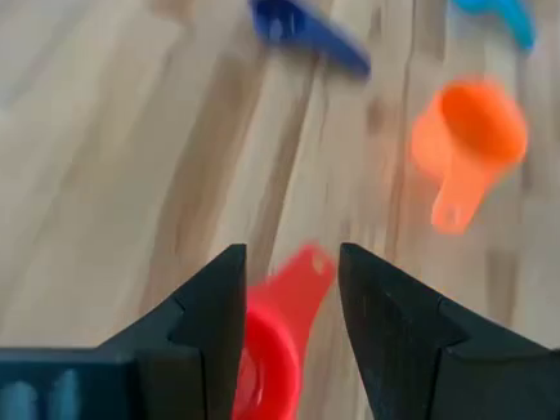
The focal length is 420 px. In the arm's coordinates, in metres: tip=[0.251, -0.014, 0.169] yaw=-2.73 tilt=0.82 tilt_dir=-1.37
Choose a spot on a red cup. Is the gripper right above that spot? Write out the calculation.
Red cup: at (270, 331)
Spot straight below the gripper: (213, 341)
Gap right in the picture ~ 0.028 m
Gap up in the picture ~ 0.001 m
Picture right, in the arm's axes = (cos(yaw), sin(yaw)) = (cos(-2.73), sin(-2.73)) = (-0.916, -0.400)
Picture up, in the arm's axes = (-sin(yaw), cos(yaw)) = (0.400, -0.916)
Move = gap right * picture right + gap up * picture up = 0.028 * (-0.916, -0.400) + 0.001 * (0.400, -0.916) = (-0.025, -0.012) m
Goal = tip + move = (0.251, -0.014) + (-0.025, -0.012) = (0.226, -0.026) m
Distance to move = sqrt((-0.025)**2 + (-0.012)**2) = 0.028 m
Lined up (within 0.02 m)? 0.028 >= 0.02, so no
